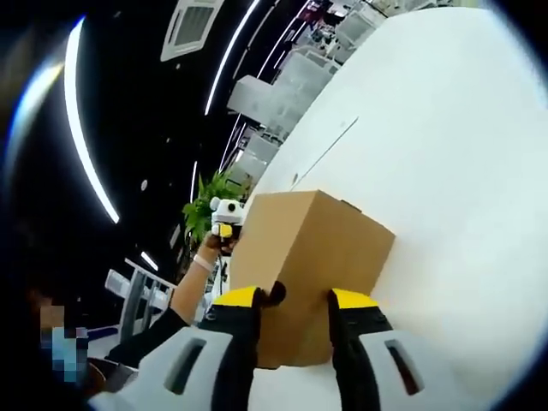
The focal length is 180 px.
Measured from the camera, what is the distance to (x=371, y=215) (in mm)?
186

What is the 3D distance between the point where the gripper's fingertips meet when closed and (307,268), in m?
0.022

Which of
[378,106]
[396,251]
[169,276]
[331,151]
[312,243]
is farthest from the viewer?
[169,276]

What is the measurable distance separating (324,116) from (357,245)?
482mm

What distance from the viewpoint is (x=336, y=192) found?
0.273 meters

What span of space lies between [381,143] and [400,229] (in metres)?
0.130

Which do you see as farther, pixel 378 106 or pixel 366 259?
pixel 378 106

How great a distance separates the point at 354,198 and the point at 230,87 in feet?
16.233

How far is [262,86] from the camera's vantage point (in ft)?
12.401

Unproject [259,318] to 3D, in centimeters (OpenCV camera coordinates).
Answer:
(-1.5, 6.2, 8.9)

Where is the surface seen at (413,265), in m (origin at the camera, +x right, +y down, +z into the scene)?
(0.103, 0.045, 0.114)

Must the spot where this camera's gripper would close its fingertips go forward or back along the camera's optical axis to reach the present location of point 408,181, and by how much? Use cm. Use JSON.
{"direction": "forward", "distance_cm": 2.3}

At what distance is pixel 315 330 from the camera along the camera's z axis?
4.54 inches

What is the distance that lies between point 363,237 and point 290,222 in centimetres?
5.7

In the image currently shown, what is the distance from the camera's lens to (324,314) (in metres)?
0.115

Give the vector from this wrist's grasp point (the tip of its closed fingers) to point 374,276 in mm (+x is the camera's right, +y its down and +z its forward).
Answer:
(67, 3, 10)

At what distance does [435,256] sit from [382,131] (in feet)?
0.621

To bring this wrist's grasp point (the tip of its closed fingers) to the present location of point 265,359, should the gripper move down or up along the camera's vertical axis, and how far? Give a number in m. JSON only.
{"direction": "down", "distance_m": 0.061}

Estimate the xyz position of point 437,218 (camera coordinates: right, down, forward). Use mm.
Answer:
(123, 7, 107)

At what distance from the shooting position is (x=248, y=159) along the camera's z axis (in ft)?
6.012

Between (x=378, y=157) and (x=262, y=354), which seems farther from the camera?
(x=378, y=157)

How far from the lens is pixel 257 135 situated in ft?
5.844

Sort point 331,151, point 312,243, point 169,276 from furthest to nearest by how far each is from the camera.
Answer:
1. point 169,276
2. point 331,151
3. point 312,243

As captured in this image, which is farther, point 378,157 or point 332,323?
point 378,157

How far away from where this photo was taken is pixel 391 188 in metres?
0.170

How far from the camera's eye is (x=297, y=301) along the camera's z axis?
0.367 feet

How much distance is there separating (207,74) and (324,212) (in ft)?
13.452
